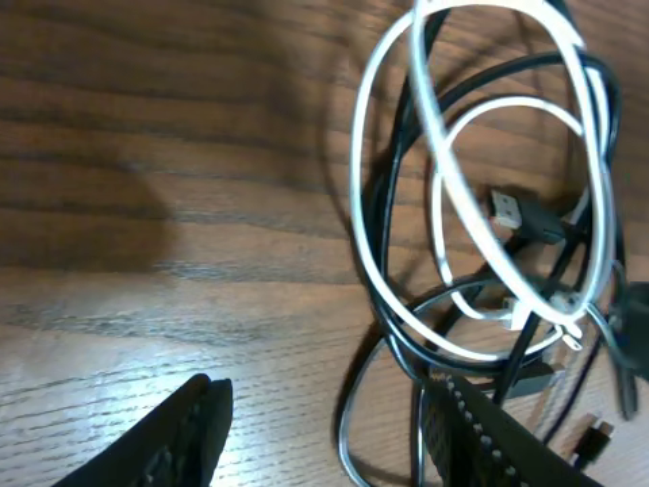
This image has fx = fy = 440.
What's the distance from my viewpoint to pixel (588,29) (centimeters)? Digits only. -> 17.5
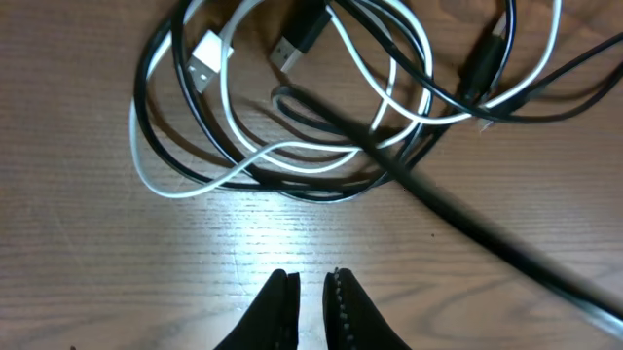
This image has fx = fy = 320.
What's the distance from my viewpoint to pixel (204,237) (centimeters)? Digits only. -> 18.7
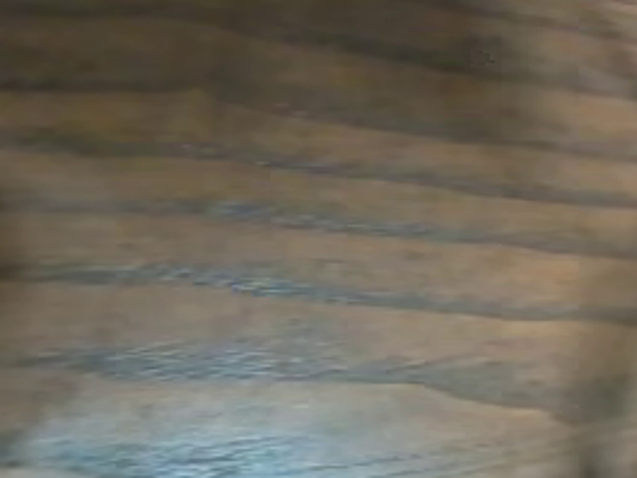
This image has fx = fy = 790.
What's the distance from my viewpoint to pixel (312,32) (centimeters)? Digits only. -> 14.3
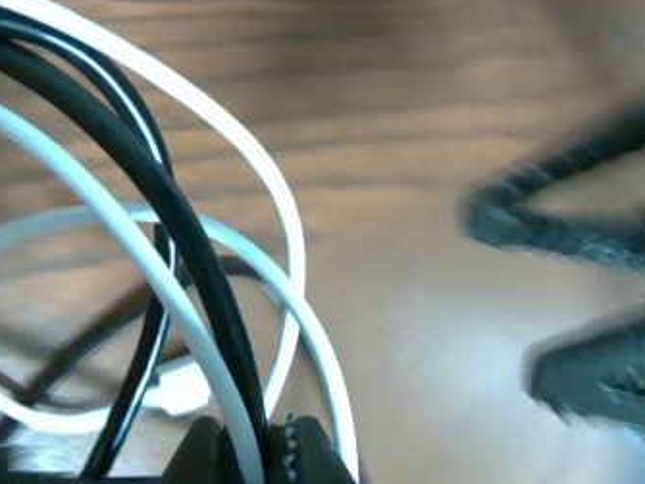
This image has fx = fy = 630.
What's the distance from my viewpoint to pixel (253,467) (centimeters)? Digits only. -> 8.3
